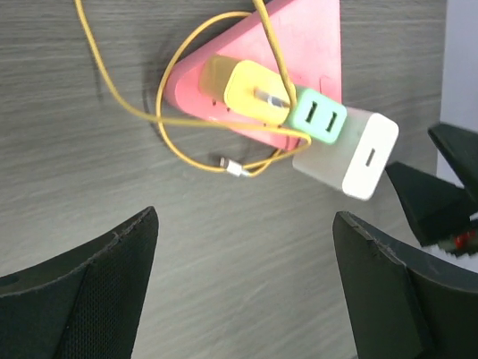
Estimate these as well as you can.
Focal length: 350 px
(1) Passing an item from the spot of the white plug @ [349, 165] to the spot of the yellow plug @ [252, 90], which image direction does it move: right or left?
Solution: Left
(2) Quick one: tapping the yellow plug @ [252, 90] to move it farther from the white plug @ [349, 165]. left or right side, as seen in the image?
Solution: Right
